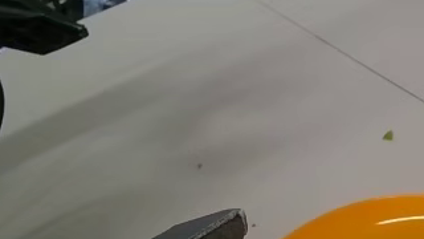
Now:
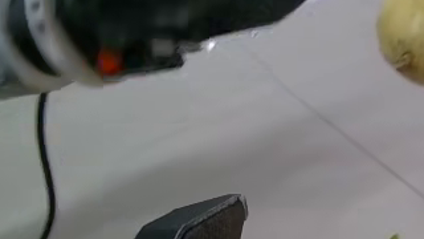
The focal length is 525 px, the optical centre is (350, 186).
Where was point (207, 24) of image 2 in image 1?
moved
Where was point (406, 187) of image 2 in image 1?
[398, 90]
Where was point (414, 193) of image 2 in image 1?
[406, 93]
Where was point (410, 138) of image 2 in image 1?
[400, 46]
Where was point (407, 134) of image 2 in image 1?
[398, 43]
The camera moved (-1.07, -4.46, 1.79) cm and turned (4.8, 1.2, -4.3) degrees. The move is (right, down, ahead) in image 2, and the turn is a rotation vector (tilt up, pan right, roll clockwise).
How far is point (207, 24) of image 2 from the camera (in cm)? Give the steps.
Match in image 1: it moved, so can't triangulate
Depth by eye ~ 24.2 cm
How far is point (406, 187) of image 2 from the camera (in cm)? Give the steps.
Match in image 1: (398, 90)
Lens distortion: small
With the camera's turn undone = (398, 90) rotated by (-4.8, -1.2, 4.3) degrees = (392, 138)
Disparity in y = 138 - 187 = -49 px
Pixels from centre = 138 - 186 = -48 px
Depth = (focal length * move down - pixels from centre * move ahead) / disparity = (525 * (-4.46) - (-48) * 1.79) / (-49) = (-2341.5 - (-85.92)) / (-49) = -2255.58 / (-49) = 46.0 cm
